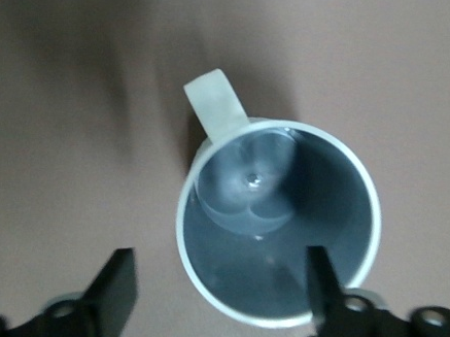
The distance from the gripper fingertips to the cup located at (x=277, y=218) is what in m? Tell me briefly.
The fingertips are 0.077 m from the cup located at (x=277, y=218).
